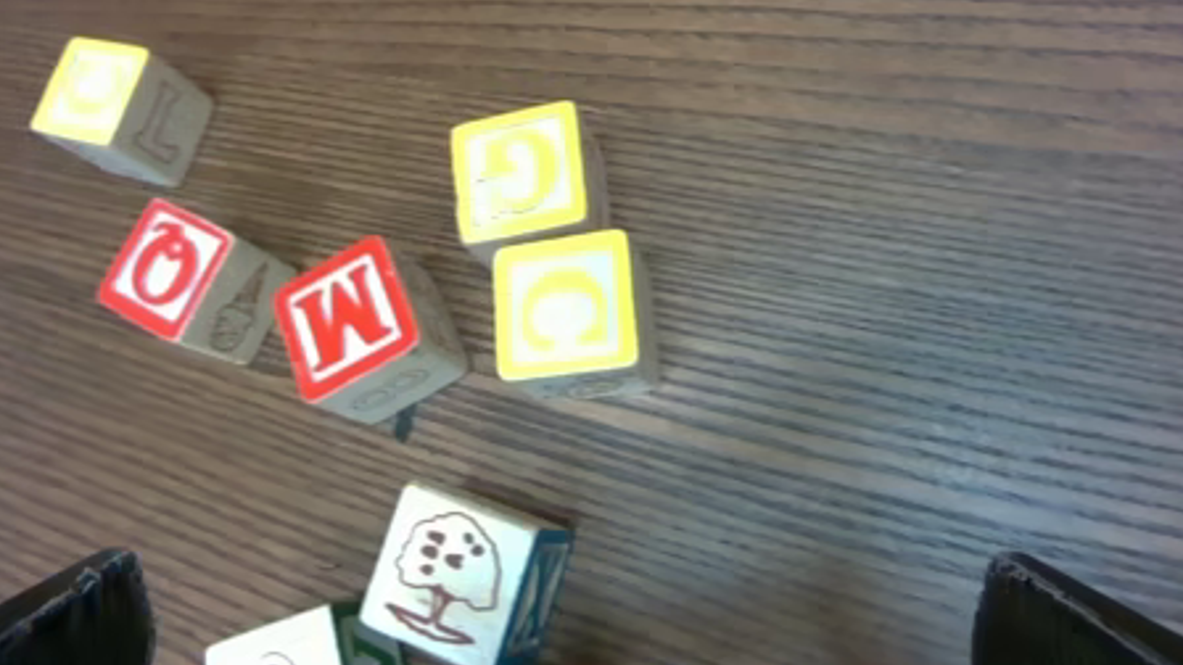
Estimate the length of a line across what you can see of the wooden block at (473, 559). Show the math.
Physical size ≈ 3.1 cm
Edges: (441, 659), (493, 501)
Size in pixels = √((493 - 441)² + (659 - 501)²) = 166 px
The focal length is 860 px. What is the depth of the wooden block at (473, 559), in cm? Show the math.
Distance = focal length · physical size / size in pixels = 860 · 3.1 / 166 = 16.1 cm
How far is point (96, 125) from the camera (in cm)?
22.8
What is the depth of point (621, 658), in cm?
18.5
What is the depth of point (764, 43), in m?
0.22
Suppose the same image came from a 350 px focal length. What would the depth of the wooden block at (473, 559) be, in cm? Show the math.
Distance = focal length · physical size / size in pixels = 350 · 3.1 / 166 = 6.5 cm
